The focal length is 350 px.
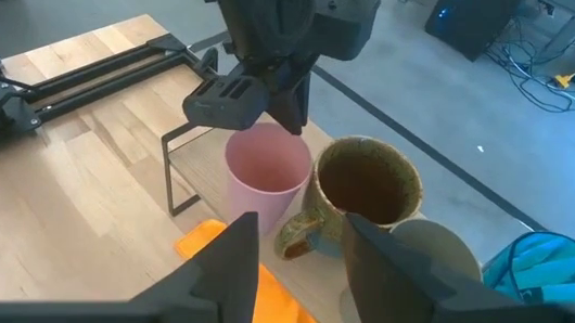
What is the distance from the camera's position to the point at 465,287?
64 millimetres

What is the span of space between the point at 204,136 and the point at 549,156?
7.545 feet

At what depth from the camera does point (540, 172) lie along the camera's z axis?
1.993 meters

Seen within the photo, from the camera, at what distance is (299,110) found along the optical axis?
33.4 centimetres

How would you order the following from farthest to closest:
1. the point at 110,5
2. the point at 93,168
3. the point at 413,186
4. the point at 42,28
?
the point at 110,5
the point at 42,28
the point at 93,168
the point at 413,186

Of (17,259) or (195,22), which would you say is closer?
(17,259)

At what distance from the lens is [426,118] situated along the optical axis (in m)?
2.097

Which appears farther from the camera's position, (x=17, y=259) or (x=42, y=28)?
(x=42, y=28)

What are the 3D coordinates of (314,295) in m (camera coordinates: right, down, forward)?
(0.027, 0.138, 0.361)

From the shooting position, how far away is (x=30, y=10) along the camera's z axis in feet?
6.662

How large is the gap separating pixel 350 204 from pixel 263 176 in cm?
10.5

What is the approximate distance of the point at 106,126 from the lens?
2.026 feet

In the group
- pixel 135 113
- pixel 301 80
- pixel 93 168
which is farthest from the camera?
pixel 135 113

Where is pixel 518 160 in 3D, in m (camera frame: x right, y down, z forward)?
(1.279, -0.001, 2.013)

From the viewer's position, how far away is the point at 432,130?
6.684ft

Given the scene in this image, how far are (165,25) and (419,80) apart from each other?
64.16 inches

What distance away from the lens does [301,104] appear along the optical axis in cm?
33.2

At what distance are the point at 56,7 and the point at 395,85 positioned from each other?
2106mm

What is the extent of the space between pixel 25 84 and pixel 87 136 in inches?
5.88

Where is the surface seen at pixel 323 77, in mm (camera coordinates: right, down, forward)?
(214, -501, 2154)

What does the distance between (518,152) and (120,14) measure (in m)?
2.492

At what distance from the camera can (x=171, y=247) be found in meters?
0.508
